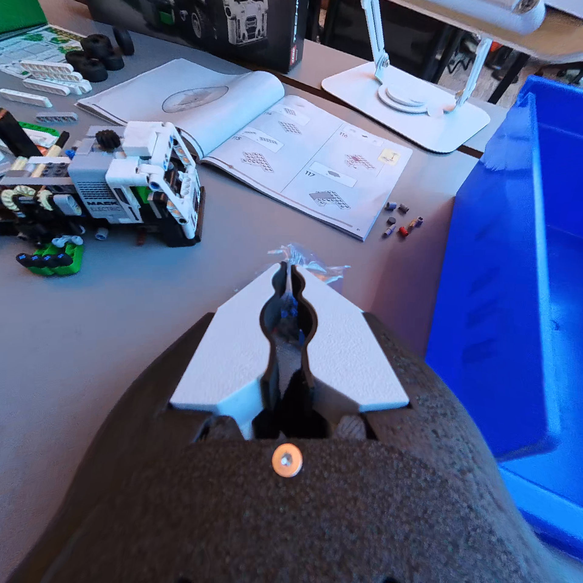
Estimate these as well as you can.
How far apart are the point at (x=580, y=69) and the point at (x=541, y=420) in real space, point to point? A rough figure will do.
428 cm.
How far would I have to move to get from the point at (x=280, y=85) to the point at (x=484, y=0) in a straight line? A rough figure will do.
22 cm.
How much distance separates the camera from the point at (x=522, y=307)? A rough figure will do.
10 cm.
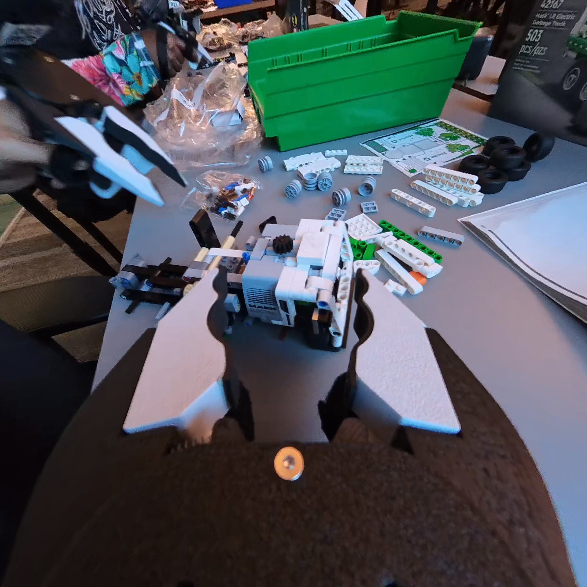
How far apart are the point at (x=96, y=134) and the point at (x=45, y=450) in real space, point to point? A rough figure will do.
27 cm.
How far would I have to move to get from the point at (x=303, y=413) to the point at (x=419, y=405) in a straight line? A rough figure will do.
11 cm.
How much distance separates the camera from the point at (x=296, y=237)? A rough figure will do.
16 cm.
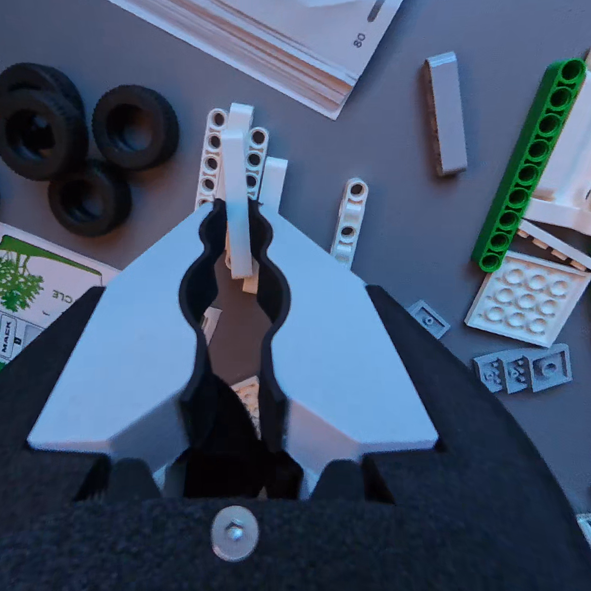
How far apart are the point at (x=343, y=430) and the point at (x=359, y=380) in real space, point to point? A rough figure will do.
1 cm.
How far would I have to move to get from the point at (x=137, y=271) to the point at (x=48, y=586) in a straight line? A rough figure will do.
6 cm.
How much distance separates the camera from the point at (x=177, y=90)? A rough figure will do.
14 cm.
